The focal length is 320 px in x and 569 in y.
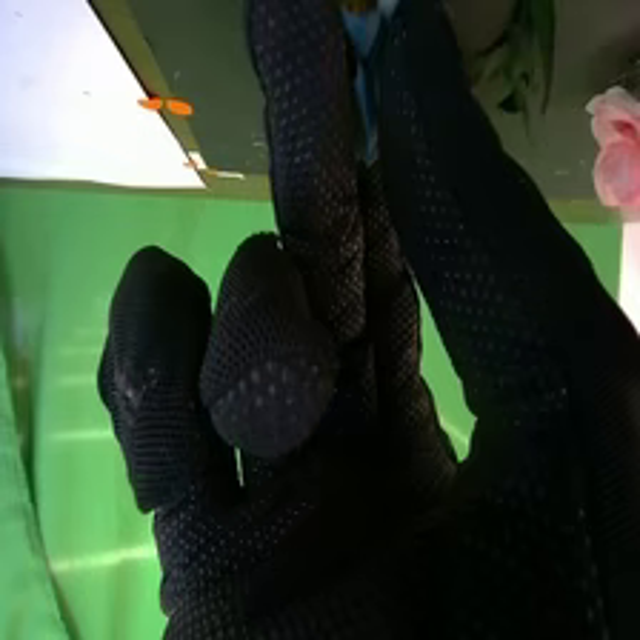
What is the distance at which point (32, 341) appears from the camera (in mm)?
679

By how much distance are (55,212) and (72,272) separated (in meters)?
0.076

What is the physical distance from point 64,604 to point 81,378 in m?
0.295

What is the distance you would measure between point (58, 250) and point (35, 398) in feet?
0.610

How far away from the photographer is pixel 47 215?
2.217 feet

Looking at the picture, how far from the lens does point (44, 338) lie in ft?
2.247

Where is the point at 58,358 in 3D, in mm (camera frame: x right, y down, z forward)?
(-576, 51, 697)

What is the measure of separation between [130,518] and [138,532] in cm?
2.7

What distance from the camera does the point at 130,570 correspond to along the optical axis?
2.475 ft

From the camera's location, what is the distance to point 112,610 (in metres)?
0.751

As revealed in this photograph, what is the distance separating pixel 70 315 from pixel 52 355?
0.192ft

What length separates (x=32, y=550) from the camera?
701 mm

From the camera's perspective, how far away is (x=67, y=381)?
70.4cm

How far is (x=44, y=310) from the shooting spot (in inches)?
26.88

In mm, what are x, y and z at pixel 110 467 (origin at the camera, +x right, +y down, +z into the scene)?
(-492, 195, 739)

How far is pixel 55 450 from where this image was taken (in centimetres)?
70.2

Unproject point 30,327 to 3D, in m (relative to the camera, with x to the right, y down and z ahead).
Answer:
(-0.620, 0.012, 0.677)
